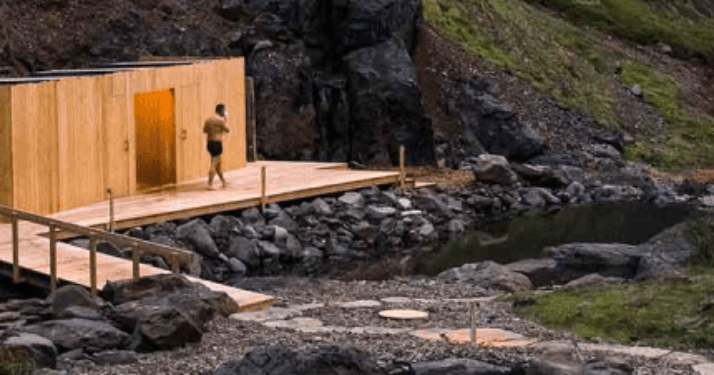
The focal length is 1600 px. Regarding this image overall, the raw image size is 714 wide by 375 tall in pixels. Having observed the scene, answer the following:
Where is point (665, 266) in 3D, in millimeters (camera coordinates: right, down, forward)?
(5333, 1365, 27648)

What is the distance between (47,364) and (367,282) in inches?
371

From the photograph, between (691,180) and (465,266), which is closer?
(465,266)

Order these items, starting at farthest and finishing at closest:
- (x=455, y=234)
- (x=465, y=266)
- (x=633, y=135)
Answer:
(x=633, y=135)
(x=455, y=234)
(x=465, y=266)

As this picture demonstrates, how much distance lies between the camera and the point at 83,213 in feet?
104

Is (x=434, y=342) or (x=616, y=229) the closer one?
(x=434, y=342)

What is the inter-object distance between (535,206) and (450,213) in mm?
3986

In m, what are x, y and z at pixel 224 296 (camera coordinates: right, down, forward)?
(-2.07, 1.70, 25.16)

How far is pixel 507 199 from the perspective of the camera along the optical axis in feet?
141

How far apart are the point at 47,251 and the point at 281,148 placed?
1607 cm

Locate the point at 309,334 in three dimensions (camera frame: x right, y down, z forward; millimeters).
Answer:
(-699, 2173, 23749)

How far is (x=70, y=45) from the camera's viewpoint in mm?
41245

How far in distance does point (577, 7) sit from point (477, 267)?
35719 millimetres

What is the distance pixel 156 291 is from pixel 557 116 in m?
30.0

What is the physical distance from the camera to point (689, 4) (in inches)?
2837

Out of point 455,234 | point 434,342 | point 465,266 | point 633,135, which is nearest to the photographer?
point 434,342

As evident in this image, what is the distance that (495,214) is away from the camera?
42.0m

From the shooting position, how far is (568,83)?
185 ft

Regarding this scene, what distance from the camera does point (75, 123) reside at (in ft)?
105

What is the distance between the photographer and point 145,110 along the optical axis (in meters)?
37.0

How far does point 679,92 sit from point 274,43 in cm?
2175

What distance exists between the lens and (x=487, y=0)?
197ft

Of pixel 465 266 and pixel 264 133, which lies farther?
pixel 264 133
